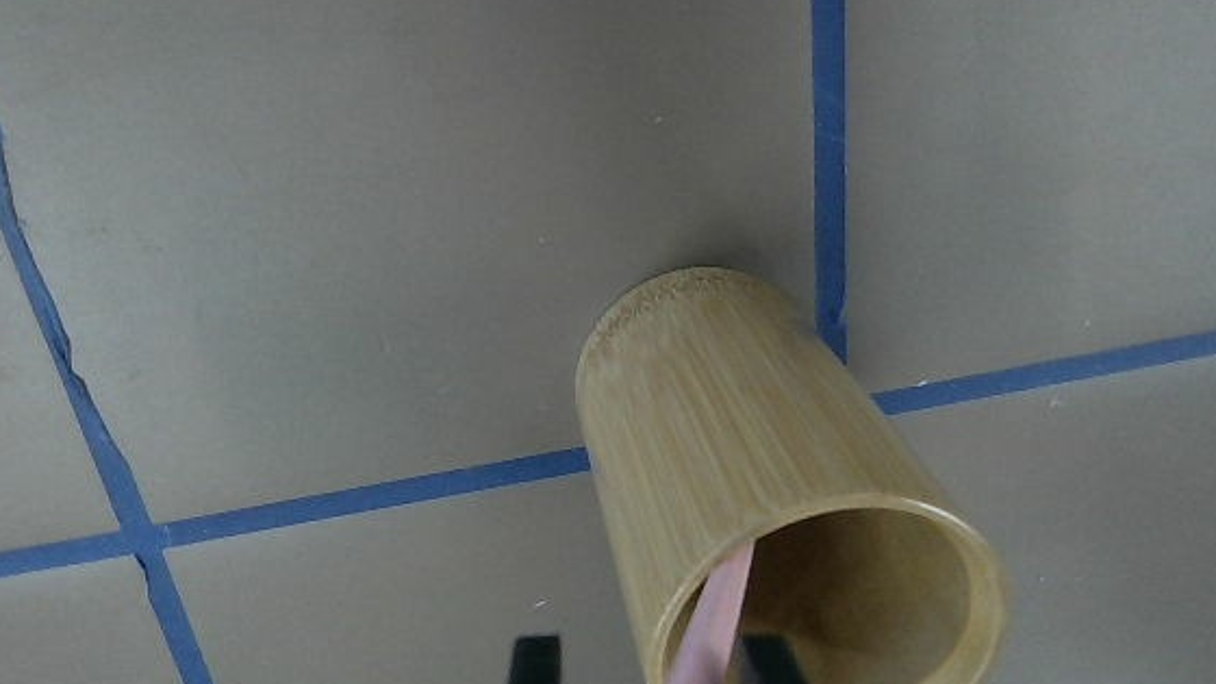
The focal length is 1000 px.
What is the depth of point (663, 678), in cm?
22.0
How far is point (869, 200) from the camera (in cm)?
31.5
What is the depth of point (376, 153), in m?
0.290
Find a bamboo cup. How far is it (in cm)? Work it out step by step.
Location: (728, 426)
Opposite edges: (634, 630), (889, 425)
Apparent size = sqrt((889 - 634)^2 + (630 - 425)^2) = 327 px
True size: about 7.7 cm
Distance from the camera = focal length * true size / apparent size = 1000 * 7.7 / 327 = 23.5 cm
